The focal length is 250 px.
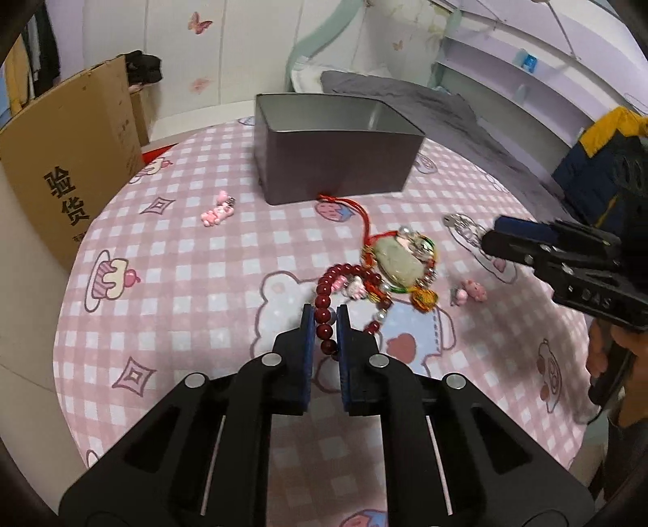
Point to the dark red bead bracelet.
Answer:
(324,302)

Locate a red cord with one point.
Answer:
(366, 223)

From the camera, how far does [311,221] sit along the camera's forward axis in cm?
19.9

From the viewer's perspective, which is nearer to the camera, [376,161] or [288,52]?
[376,161]

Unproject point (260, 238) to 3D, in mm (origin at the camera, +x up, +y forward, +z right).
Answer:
(9, 180, -48)

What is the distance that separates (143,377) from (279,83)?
148.9 centimetres

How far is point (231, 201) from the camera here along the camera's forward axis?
196 millimetres

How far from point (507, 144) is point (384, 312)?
175.4cm

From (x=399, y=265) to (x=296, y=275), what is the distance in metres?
0.07

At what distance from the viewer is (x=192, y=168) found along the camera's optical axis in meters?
0.22

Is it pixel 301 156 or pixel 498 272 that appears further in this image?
pixel 498 272

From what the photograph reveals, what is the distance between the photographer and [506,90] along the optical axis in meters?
1.03

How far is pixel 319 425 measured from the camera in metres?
0.11

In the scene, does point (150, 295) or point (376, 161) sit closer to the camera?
point (150, 295)

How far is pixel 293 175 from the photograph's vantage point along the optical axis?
0.617 ft

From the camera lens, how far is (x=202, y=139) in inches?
10.20

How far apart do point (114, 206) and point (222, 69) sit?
1.24m

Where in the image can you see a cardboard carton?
[68,162]

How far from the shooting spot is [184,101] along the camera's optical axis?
0.99m

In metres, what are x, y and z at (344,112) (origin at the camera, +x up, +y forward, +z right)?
(0.154, 0.250, 0.021)

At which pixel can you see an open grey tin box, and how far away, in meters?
(337,148), 0.181 meters
